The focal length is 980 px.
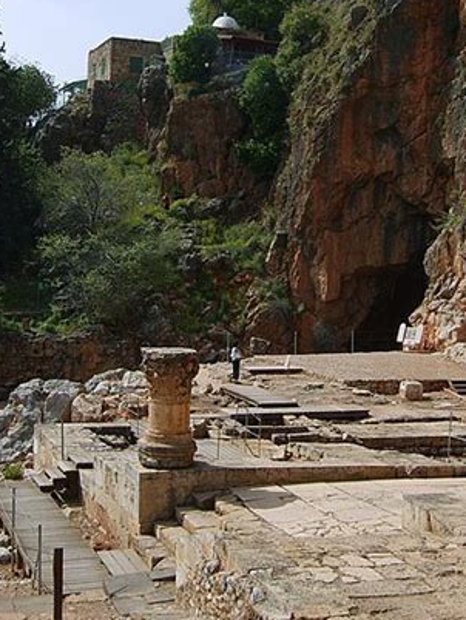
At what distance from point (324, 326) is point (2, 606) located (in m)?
27.7

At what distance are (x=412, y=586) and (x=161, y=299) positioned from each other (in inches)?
1181

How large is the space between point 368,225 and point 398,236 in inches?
47.8

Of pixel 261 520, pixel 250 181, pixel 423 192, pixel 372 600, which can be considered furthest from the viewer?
pixel 250 181

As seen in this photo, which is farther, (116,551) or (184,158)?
(184,158)

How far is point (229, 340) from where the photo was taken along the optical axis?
3621 centimetres

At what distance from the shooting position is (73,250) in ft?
123

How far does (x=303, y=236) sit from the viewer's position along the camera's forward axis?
36.8 m

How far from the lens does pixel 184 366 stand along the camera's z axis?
1173 centimetres

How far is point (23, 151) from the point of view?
140 feet

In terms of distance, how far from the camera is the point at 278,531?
32.2 ft

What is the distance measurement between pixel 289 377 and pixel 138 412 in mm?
5781

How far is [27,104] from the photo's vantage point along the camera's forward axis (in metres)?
48.8

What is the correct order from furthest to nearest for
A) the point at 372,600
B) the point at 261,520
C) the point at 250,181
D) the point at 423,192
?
1. the point at 250,181
2. the point at 423,192
3. the point at 261,520
4. the point at 372,600

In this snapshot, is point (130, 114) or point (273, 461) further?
point (130, 114)

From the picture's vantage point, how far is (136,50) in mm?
52352

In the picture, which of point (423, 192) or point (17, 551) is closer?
point (17, 551)

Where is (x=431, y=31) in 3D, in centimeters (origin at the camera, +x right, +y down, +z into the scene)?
(712, -1001, 3447)

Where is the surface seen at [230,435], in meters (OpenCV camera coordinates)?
(-0.04, 2.09, 16.40)

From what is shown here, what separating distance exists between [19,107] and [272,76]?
1140cm

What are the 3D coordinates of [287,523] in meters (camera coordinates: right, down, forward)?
(0.57, 2.22, 10.24)

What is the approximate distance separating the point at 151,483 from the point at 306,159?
26.5 metres

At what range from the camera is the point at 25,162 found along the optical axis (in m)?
42.4
